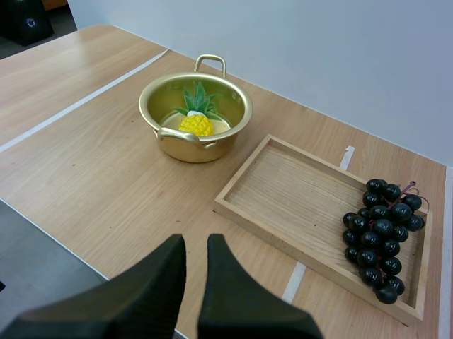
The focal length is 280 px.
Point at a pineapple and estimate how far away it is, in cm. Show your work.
Position in the image: (200, 109)
Opposite edges: (181, 113), (214, 106)
Apparent size = sqrt((214 - 181)^2 + (113 - 106)^2) = 34 px
Real size ≈ 5.6 cm
Distance from the camera = focal length * real size / apparent size = 280 * 5.6 / 34 = 46.1 cm
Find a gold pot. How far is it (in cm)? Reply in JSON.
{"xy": [163, 95], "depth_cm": 44.5}
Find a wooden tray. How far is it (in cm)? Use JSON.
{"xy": [287, 195], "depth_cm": 39.0}
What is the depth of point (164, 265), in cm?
8.5
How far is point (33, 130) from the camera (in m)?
0.43
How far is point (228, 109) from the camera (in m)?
0.46
